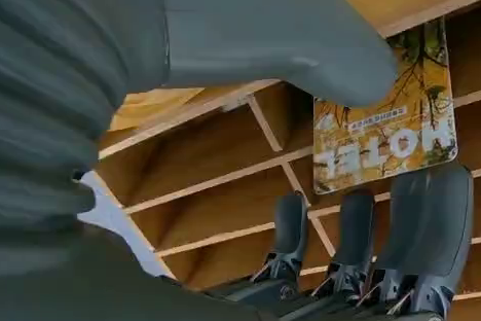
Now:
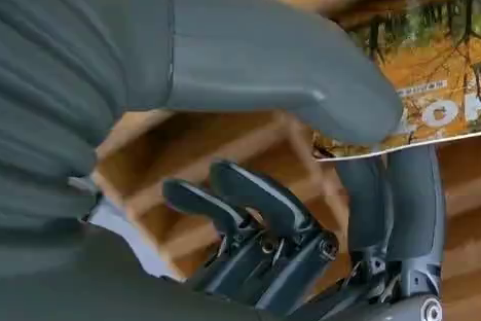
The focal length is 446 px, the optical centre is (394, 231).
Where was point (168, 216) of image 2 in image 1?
[165, 222]
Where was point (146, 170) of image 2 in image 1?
[144, 180]
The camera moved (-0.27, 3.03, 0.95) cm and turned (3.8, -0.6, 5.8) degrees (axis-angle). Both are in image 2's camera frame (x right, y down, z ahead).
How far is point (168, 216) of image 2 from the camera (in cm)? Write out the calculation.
Same point in image 1: (165, 222)
Lens distortion: small
Corrected for the turn = (165, 222) rotated by (-3.8, 0.6, -5.8) degrees = (172, 274)
Shift in y = 274 - 216 = 58 px
Pixels from centre = 274 - 231 = 43 px
Depth = (focal length · move down - pixels from centre · move ahead) / shift = (446 · 3.03 - 43 · 0.95) / 58 = (1351.38 - 40.85) / 58 = 1310.53 / 58 = 22.6 cm
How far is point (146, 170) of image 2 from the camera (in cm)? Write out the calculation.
Same point in image 1: (144, 180)
Lens distortion: small
Corrected for the turn = (144, 180) rotated by (-3.8, 0.6, -5.8) degrees = (149, 235)
Shift in y = 235 - 170 = 65 px
Pixels from centre = 235 - 231 = 4 px
Depth = (focal length · move down - pixels from centre · move ahead) / shift = (446 · 3.03 - 4 · 0.95) / 65 = (1351.38 - 3.8) / 65 = 1347.58 / 65 = 20.7 cm
